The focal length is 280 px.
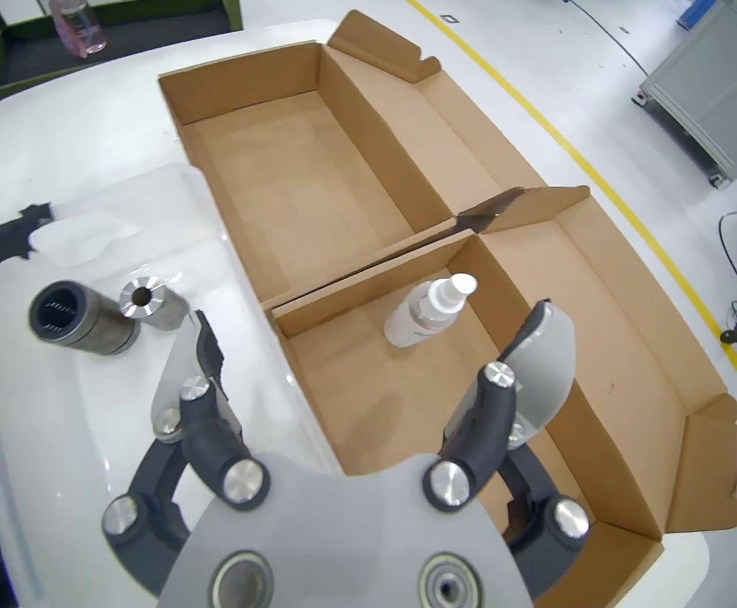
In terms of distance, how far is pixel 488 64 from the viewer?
1553 mm

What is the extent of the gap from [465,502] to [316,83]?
496 mm

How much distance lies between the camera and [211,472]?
0.063 m

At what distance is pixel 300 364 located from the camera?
0.891 ft

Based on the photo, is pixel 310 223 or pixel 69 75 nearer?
pixel 310 223

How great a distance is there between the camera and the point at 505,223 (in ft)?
0.928

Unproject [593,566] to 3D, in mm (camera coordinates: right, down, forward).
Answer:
(208, 240, 205)

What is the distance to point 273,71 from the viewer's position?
0.353 meters

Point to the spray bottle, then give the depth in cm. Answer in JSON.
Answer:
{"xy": [428, 311], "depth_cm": 19.4}

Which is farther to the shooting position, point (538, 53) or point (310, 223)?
point (538, 53)

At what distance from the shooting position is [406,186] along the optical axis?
319 millimetres

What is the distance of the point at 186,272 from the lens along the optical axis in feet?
0.959

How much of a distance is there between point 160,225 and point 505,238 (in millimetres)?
350

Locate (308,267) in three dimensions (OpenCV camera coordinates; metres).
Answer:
(-0.055, -0.027, 0.306)

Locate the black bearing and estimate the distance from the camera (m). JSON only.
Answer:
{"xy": [81, 319], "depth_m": 0.201}

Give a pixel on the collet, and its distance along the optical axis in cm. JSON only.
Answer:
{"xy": [151, 299], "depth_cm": 23.0}

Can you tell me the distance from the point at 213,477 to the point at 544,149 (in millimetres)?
1801

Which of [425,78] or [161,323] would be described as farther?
[425,78]

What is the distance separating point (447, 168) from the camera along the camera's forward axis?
32.3 cm

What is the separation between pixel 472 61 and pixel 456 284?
2032mm
